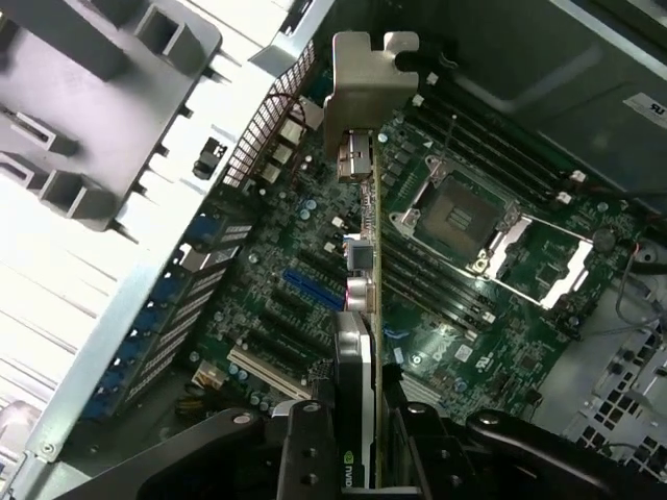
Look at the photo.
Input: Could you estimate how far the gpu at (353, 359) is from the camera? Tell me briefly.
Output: Around 13 centimeters.
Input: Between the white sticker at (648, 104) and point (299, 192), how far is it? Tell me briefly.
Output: ~24 centimeters
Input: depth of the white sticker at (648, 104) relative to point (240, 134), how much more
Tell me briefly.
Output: By about 4 centimeters.
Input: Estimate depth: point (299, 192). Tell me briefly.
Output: Maybe 34 centimeters.
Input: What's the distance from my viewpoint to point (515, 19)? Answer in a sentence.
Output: I'd estimate 22 centimeters.
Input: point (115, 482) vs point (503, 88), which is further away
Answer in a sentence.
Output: My answer is point (503, 88).
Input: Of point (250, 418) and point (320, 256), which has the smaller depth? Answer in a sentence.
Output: Point (250, 418) is nearer.
